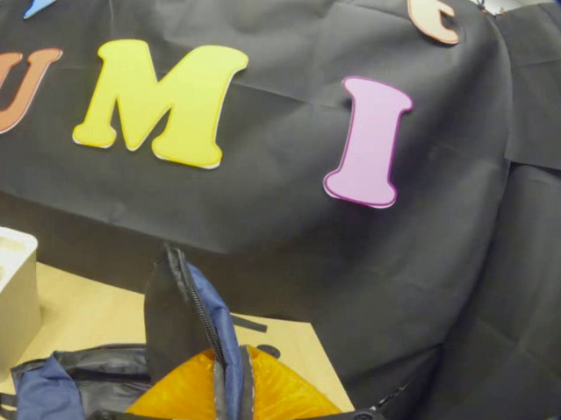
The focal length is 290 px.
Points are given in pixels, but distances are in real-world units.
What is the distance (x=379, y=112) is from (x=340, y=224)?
0.28m

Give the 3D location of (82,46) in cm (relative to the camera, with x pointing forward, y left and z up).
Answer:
(49.4, 46.6, 51.1)

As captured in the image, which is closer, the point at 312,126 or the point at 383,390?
the point at 312,126

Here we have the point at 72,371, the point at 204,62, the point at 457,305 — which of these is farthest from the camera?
the point at 457,305

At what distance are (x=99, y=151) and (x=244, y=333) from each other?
578mm

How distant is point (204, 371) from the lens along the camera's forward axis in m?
0.10

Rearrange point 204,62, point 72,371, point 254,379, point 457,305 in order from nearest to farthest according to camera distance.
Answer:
1. point 254,379
2. point 72,371
3. point 204,62
4. point 457,305

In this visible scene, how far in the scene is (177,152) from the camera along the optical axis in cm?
56.2

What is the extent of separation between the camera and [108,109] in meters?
0.53

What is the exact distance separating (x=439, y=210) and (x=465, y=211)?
0.274 feet

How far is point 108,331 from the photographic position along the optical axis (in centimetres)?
44.0

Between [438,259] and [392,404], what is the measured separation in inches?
22.16

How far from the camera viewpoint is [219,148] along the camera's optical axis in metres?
0.57

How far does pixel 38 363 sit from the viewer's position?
9.81 inches

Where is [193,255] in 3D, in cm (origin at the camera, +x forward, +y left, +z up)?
(58.4, 18.2, -10.8)

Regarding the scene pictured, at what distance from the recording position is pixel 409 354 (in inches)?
26.27

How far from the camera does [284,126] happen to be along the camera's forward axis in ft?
1.87

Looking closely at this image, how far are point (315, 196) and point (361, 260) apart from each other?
20.2cm

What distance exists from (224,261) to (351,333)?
0.40m

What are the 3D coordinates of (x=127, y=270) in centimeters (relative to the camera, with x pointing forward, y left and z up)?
(58.1, 34.7, -15.2)

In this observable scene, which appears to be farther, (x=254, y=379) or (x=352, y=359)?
(x=352, y=359)

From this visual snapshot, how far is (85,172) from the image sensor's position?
54.0 cm

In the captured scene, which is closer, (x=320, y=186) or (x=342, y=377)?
(x=320, y=186)
